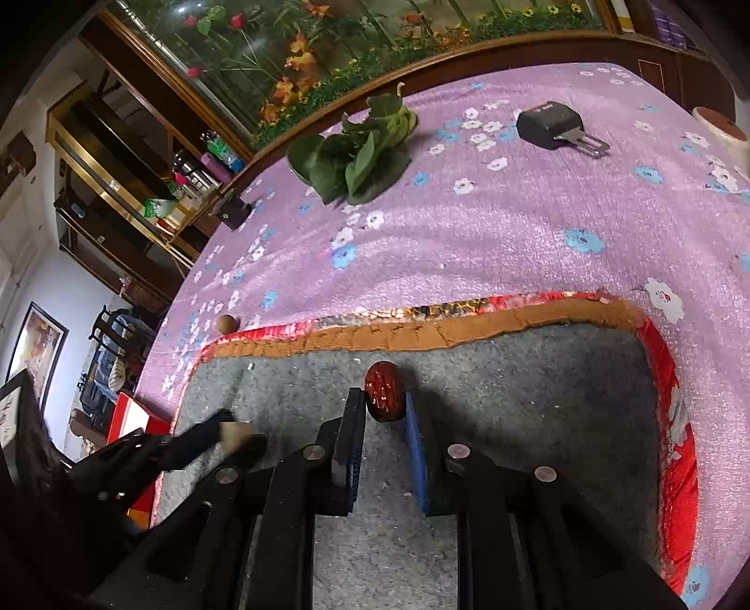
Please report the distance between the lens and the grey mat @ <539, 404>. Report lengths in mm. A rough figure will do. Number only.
97
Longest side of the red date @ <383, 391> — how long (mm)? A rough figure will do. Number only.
26
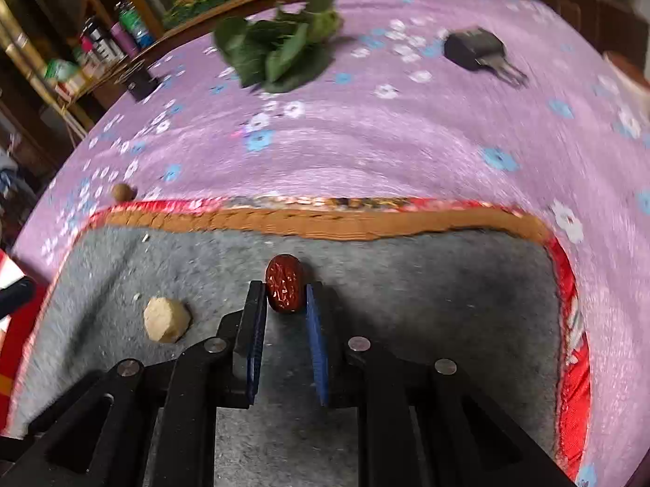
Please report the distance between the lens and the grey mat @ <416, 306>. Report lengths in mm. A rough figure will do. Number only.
106
